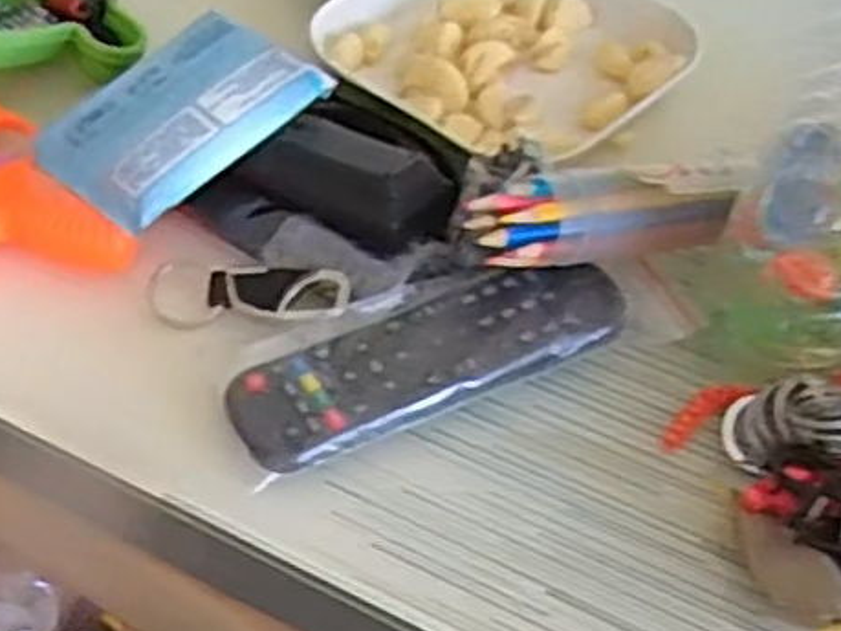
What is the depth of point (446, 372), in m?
0.397
